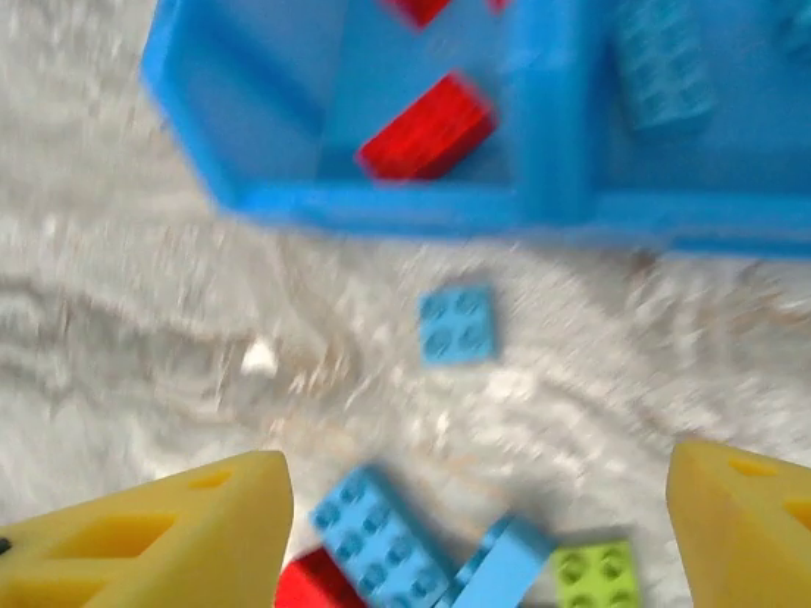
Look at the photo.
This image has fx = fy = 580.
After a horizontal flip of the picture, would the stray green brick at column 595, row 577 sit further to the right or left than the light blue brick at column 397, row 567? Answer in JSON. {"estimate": "left"}
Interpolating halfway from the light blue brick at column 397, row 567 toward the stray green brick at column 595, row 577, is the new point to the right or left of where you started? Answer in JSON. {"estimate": "right"}
